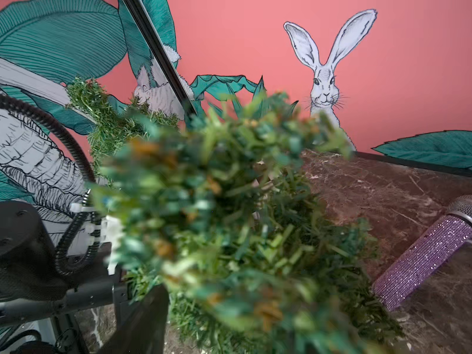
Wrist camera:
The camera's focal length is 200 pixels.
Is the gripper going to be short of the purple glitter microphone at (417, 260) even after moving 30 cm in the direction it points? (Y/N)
N
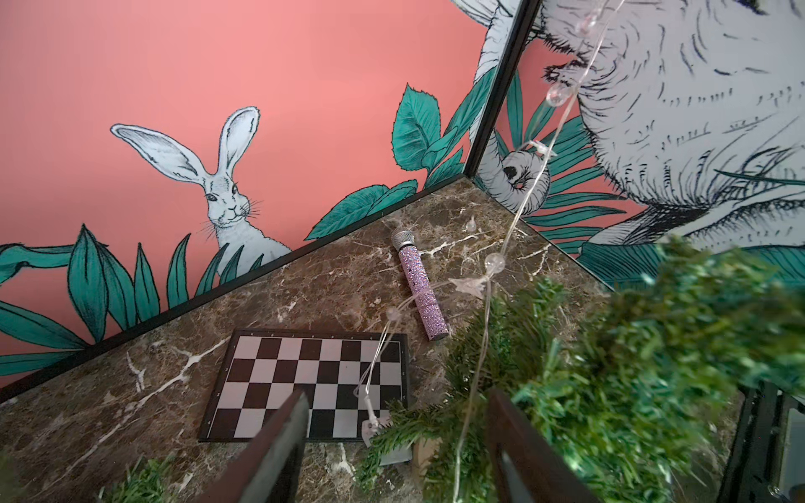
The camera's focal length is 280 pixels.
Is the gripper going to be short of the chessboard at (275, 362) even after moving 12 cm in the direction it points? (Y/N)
Y
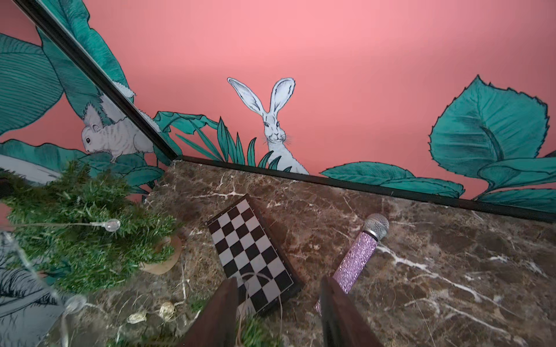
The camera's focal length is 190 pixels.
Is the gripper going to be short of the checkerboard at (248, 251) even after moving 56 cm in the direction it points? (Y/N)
N
